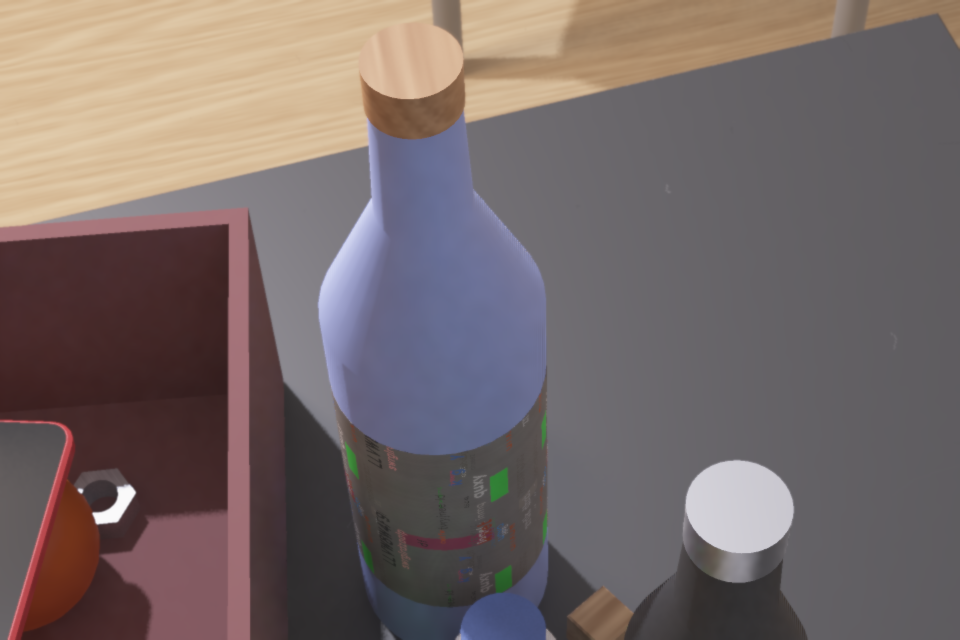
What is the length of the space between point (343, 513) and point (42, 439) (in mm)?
134

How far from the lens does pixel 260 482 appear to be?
70.8 cm

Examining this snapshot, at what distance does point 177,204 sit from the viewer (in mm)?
905

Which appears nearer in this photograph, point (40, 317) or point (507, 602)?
point (507, 602)

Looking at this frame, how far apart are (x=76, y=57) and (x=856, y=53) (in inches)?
45.26

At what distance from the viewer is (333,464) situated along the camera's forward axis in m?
0.816

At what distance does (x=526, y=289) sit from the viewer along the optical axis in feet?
2.029

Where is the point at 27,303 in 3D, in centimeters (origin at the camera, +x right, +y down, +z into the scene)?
(-18.4, -0.7, 77.2)

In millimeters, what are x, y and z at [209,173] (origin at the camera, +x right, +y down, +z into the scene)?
(-260, -141, 1825)

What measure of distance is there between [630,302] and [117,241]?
0.794ft

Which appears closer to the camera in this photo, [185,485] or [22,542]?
[22,542]

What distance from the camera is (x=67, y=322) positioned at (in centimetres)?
78.4

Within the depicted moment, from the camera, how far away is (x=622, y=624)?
745 mm

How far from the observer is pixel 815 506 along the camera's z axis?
2.612ft

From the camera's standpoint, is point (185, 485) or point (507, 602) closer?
point (507, 602)

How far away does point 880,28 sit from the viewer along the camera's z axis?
958 mm

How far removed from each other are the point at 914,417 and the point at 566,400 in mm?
150
